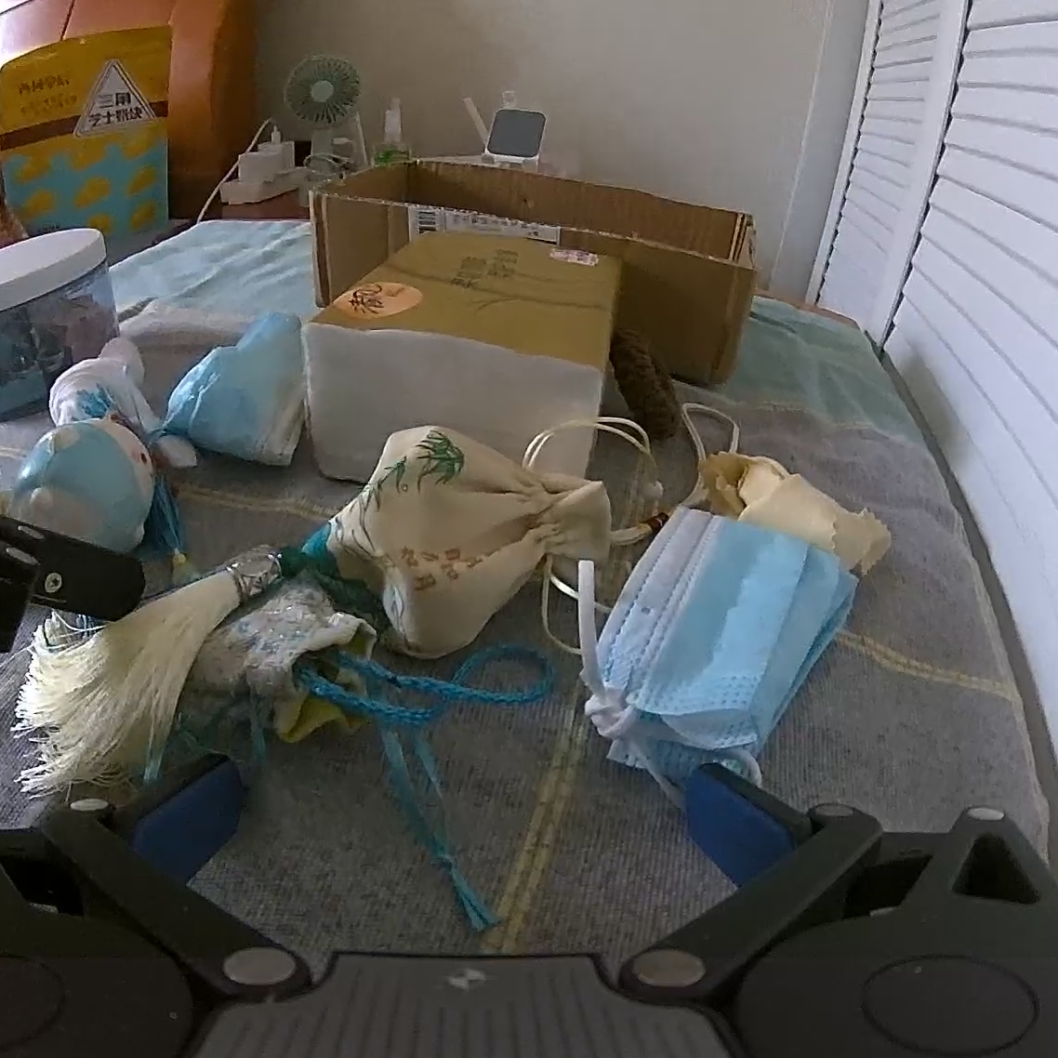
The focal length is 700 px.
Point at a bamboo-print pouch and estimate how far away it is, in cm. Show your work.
Pixel: (463, 546)
Edges: (417, 427), (519, 591)
Size in the image = √((519 - 417)² + (591 - 427)²) = 193 px
True size ≈ 5.2 cm
Distance from the camera = focal length × true size / size in the image = 700 × 5.2 / 193 = 18.9 cm
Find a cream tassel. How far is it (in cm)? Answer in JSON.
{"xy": [119, 676], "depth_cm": 14.6}
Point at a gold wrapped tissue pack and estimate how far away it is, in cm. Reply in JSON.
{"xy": [472, 360], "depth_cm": 19.8}
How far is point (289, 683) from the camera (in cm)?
14.1
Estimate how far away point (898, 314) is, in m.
0.408
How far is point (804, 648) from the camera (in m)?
0.151
